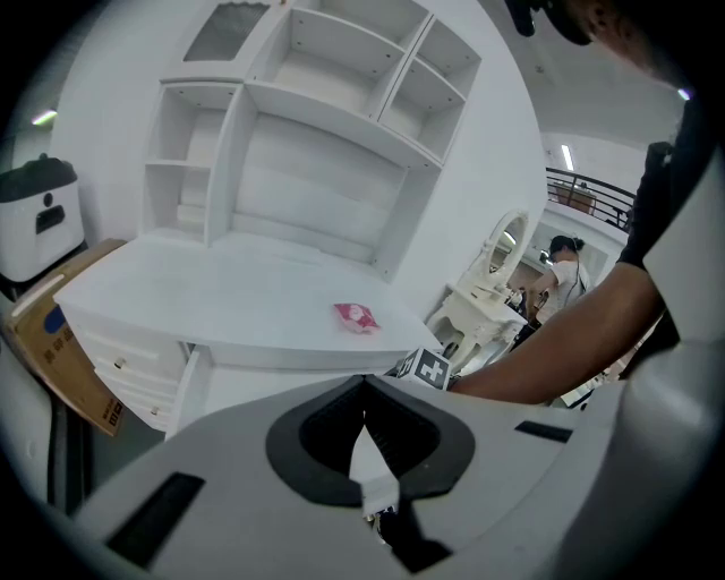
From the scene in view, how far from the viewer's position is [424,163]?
1.781 ft

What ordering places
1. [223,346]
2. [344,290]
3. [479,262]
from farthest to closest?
[479,262] → [344,290] → [223,346]

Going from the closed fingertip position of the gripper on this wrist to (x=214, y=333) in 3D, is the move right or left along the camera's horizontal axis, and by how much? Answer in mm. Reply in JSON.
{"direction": "left", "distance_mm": 252}

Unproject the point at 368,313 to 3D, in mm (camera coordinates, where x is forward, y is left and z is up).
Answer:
(437, -20, -55)

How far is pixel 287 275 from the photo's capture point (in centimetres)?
48.2

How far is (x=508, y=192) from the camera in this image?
0.95 meters

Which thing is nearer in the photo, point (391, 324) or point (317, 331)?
point (317, 331)

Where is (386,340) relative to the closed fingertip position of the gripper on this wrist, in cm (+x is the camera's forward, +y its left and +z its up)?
(28.8, -5.4, -6.3)

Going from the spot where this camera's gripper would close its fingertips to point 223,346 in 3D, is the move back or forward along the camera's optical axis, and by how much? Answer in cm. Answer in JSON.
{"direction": "forward", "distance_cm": 12.0}

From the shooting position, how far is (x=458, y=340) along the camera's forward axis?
53.05 inches

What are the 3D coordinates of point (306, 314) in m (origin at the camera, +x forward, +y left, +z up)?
(0.371, 0.122, -0.051)

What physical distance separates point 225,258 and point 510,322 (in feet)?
5.69

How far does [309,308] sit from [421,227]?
1.736ft

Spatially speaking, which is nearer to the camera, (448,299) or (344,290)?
(344,290)

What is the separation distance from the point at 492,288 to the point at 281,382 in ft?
6.05

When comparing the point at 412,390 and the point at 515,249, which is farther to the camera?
the point at 515,249

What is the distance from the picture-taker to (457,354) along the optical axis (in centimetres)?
108.8

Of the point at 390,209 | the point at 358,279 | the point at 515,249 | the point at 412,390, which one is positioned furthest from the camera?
the point at 515,249

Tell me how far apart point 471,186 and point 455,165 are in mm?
189

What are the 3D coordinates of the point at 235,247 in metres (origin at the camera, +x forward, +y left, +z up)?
(0.498, 0.429, 0.151)

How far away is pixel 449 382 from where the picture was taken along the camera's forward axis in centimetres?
25.8

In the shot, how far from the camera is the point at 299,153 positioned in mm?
557

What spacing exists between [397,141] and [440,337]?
1.59 metres

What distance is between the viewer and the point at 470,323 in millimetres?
1049

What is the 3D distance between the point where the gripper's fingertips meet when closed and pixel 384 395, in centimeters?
3.1

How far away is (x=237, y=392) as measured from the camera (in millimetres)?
271

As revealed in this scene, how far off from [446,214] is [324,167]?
2.386ft
